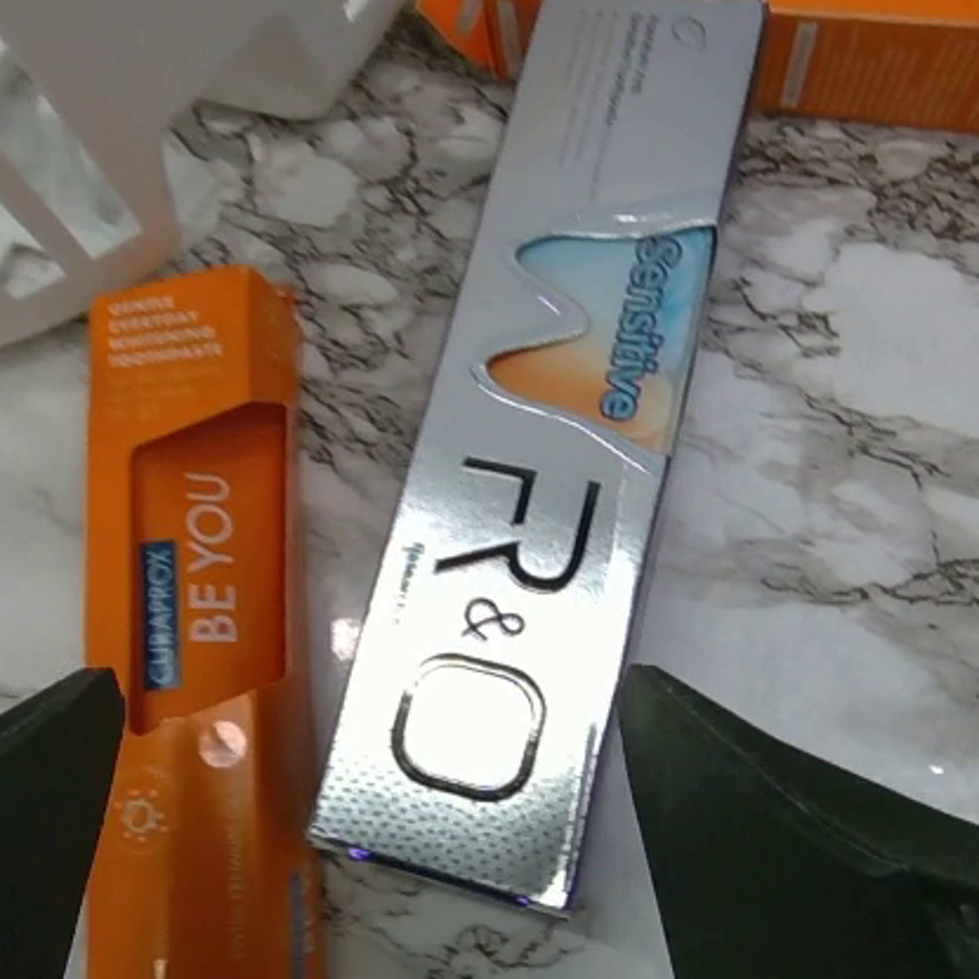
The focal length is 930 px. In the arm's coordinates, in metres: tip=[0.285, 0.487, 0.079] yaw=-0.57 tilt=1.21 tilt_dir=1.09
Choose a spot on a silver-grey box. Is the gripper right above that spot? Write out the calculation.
Silver-grey box: at (498, 623)
Going straight down, the gripper lands at: (388, 711)
Gap right in the picture ≈ 0.020 m
Gap up in the picture ≈ 0.015 m
Picture right, in the arm's axes = (cos(yaw), sin(yaw)) = (cos(-0.57), sin(-0.57)) = (0.842, -0.540)
Picture up, in the arm's axes = (-sin(yaw), cos(yaw)) = (0.540, 0.842)
Move = gap right * picture right + gap up * picture up = 0.020 * (0.842, -0.540) + 0.015 * (0.540, 0.842) = (0.025, 0.002) m
Target = tip + move = (0.285, 0.487) + (0.025, 0.002) = (0.310, 0.489) m
Distance to move = sqrt(0.025^2 + 0.002^2) = 0.025 m
Lined up (within 0.02 m)? 0.025 >= 0.02, so no
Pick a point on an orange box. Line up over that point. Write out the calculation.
Orange box: at (204, 897)
Going straight down, the gripper lands at: (388, 711)
Gap right in the picture ≈ -0.036 m
Gap up in the picture ≈ -0.031 m
Picture right, in the arm's axes = (cos(yaw), sin(yaw)) = (cos(-0.57), sin(-0.57)) = (0.842, -0.540)
Picture up, in the arm's axes = (-sin(yaw), cos(yaw)) = (0.540, 0.842)
Move = gap right * picture right + gap up * picture up = -0.036 * (0.842, -0.540) + (-0.031) * (0.540, 0.842) = (-0.047, -0.007) m
Target = tip + move = (0.285, 0.487) + (-0.047, -0.007) = (0.238, 0.480) m
Distance to move = sqrt((-0.047)^2 + (-0.007)^2) = 0.048 m
Lined up to begin with (within 0.02 m)? 0.048 >= 0.02, so no
